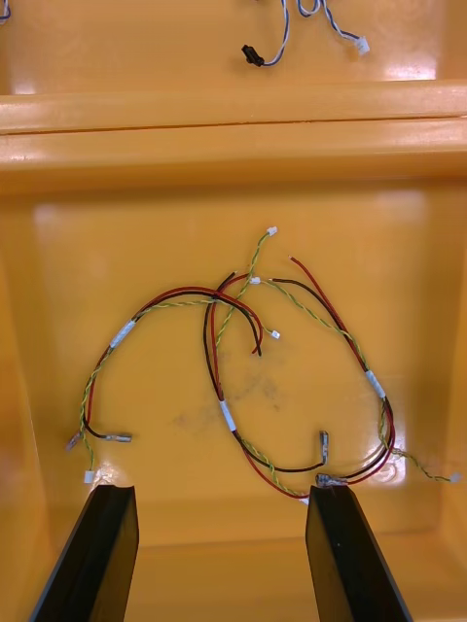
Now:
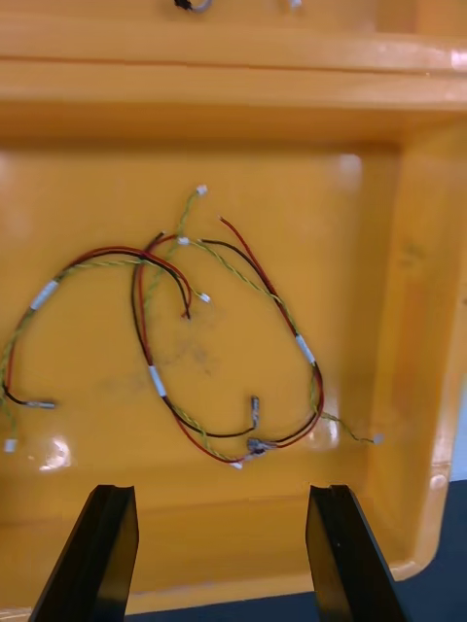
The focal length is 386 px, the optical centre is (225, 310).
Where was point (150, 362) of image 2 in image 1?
[221, 398]
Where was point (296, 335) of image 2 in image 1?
[366, 371]
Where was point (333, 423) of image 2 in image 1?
[404, 459]
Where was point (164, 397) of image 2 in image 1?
[234, 432]
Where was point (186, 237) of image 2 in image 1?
[257, 277]
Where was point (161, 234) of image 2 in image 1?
[233, 274]
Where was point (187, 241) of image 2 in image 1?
[258, 280]
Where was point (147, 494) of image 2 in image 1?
[216, 527]
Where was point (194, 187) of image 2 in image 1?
[264, 228]
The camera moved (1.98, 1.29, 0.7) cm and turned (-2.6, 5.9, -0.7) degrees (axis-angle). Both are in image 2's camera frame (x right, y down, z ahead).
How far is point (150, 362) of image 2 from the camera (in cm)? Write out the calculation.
In image 1: (221, 398)
Lens distortion: small
Corrected for the turn = (221, 398) rotated by (2.6, -5.9, 0.7) degrees = (180, 380)
Shift in x = 180 - 150 = 30 px
Pixels from centre = 180 - 225 = -45 px
Depth = (focal length * move right - pixels from centre * move ahead) / shift = (386 * 1.98 - (-45) * 0.7) / 30 = (764.28 - (-31.5)) / 30 = 795.78 / 30 = 26.5 cm
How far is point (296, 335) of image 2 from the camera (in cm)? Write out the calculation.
In image 1: (366, 371)
Lens distortion: small
Corrected for the turn = (366, 371) rotated by (2.6, -5.9, 0.7) degrees = (321, 353)
Shift in x = 321 - 296 = 25 px
Pixels from centre = 321 - 225 = 96 px
Depth = (focal length * move right - pixels from centre * move ahead) / shift = (386 * 1.98 - 96 * 0.7) / 25 = (764.28 - 67.2) / 25 = 697.08 / 25 = 27.9 cm
